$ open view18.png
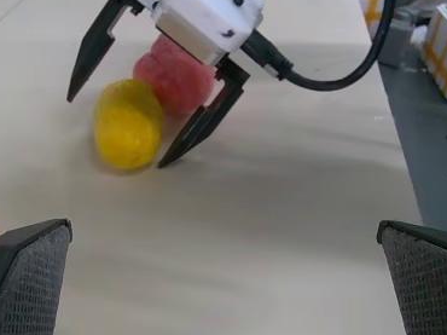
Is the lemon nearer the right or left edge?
left

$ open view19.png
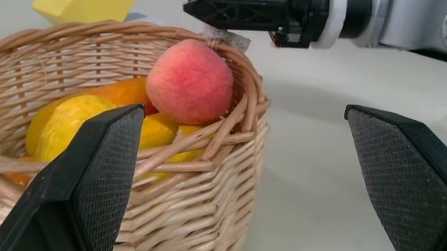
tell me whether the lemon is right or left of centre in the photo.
left

